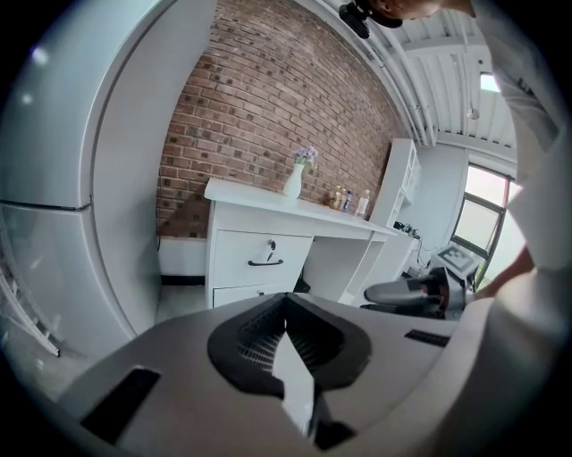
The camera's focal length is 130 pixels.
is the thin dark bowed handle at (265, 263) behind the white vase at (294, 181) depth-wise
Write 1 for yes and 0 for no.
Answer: 0
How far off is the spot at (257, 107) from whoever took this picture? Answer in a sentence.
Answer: Seen from the camera, the spot at (257, 107) lies at a depth of 25.1 inches.
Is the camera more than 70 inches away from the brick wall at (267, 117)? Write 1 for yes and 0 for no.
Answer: 0
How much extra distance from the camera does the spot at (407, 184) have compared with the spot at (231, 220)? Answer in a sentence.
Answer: The additional distance from the camera to the spot at (407, 184), beyond the spot at (231, 220), is 43.3 inches.
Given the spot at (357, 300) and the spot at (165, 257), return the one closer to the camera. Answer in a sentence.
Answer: Depth-wise, of the spot at (357, 300) and the spot at (165, 257), the nearer is the spot at (165, 257).
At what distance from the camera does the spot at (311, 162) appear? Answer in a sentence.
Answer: The spot at (311, 162) appears at a camera distance of 30.5 inches.
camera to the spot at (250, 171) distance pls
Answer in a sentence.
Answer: The distance from the camera to the spot at (250, 171) is 30.9 inches.
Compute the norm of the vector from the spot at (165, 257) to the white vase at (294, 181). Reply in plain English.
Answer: Straight-line distance, the spot at (165, 257) to the white vase at (294, 181): 37.2 inches.
